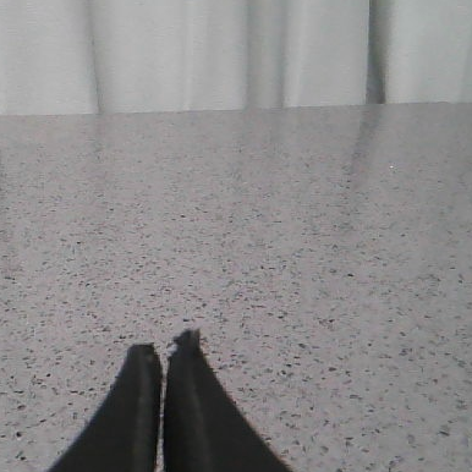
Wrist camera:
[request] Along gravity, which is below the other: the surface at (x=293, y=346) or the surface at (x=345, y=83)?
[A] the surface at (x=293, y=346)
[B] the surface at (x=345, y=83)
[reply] A
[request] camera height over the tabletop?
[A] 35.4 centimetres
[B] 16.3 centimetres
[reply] B
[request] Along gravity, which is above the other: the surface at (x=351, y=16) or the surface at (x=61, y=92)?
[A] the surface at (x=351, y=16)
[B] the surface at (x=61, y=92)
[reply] A
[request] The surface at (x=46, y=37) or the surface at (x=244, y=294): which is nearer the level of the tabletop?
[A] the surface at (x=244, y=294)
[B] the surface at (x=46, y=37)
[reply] A
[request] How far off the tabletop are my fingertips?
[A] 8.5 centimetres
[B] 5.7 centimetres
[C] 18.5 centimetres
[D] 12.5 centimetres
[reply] A
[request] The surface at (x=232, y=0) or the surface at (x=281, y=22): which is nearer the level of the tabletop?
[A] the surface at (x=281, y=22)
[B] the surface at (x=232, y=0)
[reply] A
